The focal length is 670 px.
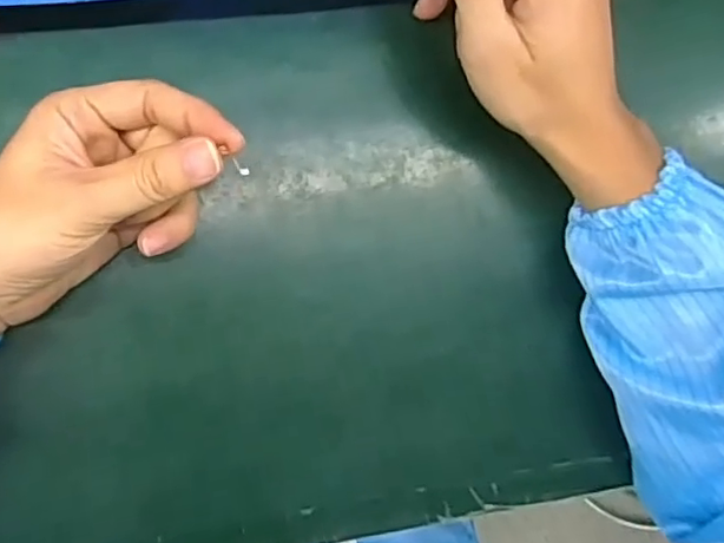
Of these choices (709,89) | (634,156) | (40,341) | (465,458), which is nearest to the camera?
(40,341)

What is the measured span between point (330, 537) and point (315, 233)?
14.8 centimetres

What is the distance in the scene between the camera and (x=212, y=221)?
0.335 metres

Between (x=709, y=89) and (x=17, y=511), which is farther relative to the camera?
(x=709, y=89)

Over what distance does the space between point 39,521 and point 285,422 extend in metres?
0.125

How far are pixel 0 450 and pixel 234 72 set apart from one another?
0.217 m

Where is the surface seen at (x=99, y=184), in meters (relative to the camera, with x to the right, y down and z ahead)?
(-0.101, -0.033, 0.244)

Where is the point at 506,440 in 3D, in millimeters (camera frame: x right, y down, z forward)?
(70, 84, 385)

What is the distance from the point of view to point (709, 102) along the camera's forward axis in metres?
0.423

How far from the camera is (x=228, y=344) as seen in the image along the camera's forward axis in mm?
343

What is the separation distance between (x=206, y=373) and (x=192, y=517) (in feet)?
0.220

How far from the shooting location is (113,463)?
324mm

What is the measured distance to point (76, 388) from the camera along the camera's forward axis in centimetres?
31.5

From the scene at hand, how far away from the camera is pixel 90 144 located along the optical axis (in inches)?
10.47

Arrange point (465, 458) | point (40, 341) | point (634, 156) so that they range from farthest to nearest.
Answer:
point (465, 458), point (634, 156), point (40, 341)

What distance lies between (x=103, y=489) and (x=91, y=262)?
0.108m

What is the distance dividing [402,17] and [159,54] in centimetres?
13.5

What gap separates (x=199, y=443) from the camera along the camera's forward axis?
0.340m

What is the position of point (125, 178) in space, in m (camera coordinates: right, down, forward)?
(-0.092, -0.035, 0.248)

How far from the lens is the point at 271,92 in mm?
344

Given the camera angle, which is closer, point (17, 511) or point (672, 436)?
point (17, 511)

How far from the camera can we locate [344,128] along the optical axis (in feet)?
1.164

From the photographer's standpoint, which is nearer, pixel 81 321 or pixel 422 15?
pixel 81 321
